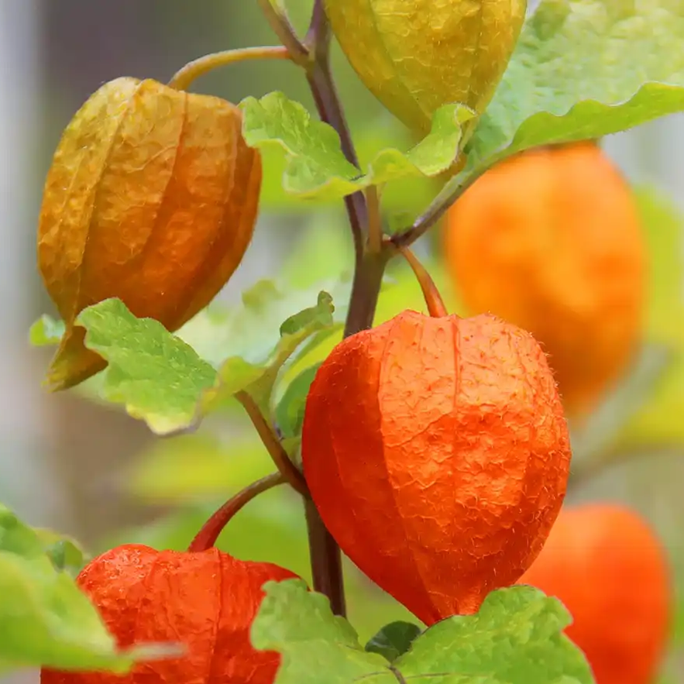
Looking at this photo, what's the depth of the dried husk at 144,210 (metres)? Round it. -> Estimated at 0.33 m.
For my lab report, what is the width of the dried husk at 144,210 (metres)? Round it. -> Roughly 0.03 m.
What would a ruler say the dried husk at 144,210 is, lengthwise (metres)? Round it. -> 0.05 m, roughly.
How much jaw opening does the hanging fruit pod at 436,457 require (metres)? Round it. -> 0.04 m
Tell me how far into the scene the hanging fruit pod at 436,457 sits, measured from the camera. Answer in metres. Round it. -> Estimated at 0.31 m.
